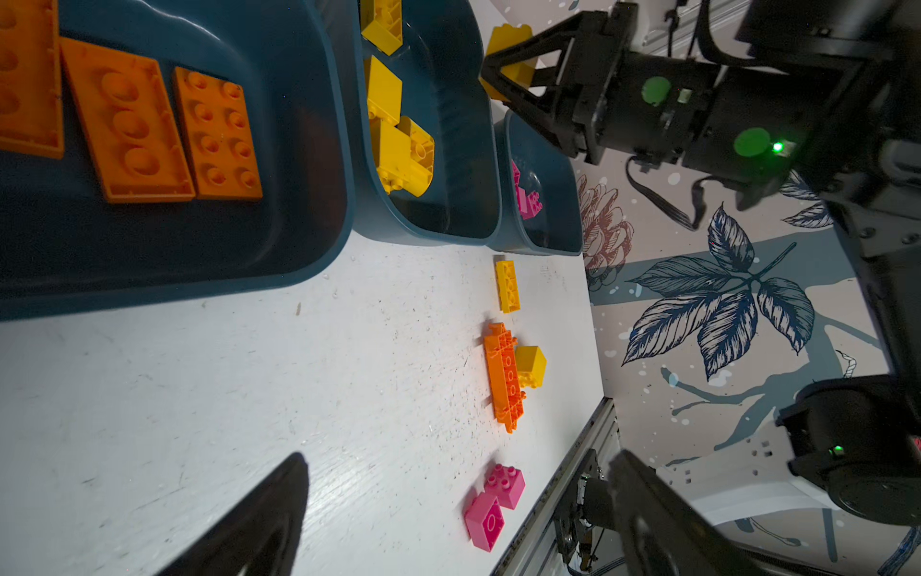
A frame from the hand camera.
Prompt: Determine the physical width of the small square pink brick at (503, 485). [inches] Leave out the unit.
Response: 1.5

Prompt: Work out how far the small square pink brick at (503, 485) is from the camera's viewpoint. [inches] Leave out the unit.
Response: 13.4

